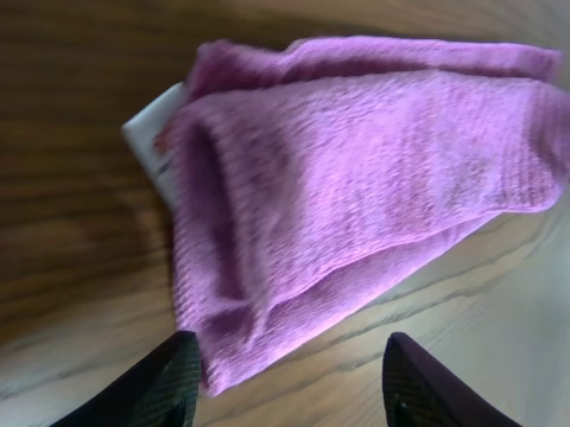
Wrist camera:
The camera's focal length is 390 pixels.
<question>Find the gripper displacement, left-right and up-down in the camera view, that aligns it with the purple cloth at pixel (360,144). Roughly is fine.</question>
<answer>3 cm to the right, 3 cm up</answer>
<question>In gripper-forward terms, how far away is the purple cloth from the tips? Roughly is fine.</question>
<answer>7 cm</answer>
